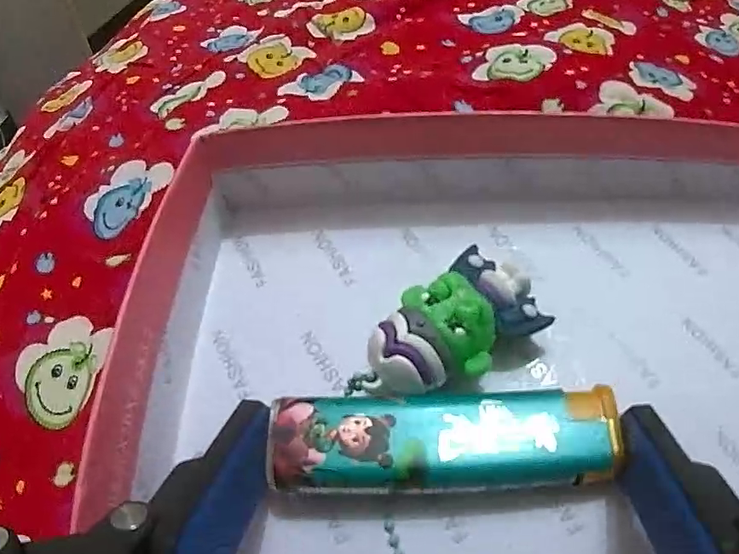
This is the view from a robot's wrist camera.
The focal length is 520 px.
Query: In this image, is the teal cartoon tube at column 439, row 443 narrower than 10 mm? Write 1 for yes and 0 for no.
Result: 0
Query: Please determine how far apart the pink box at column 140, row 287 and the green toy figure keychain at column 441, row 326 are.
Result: about 73 mm
